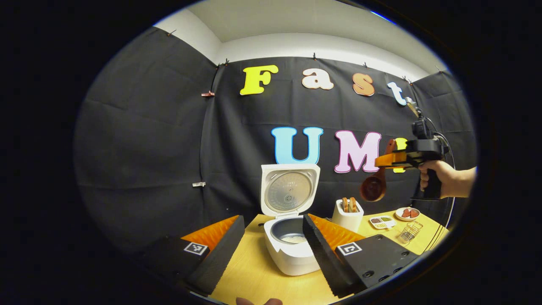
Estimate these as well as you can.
[request] i need the depth for pixel (328, 86)
[reply] Depth: 0.799 m.
[request] Could you estimate how far pixel (257, 62) is from the camera?
[reply] It's about 0.899 m away.
[request] How far does the camera sit from pixel (235, 141)?
[reply] Close to 0.882 m.
[request] Range to pixel (311, 128)?
[reply] Depth: 0.813 m.
[request] Pixel (202, 80) — depth?
[reply] Approximately 0.811 m.
[request] Given 2 m, is pixel (327, 164) nearer the camera than that? (Y/N)
[reply] Y
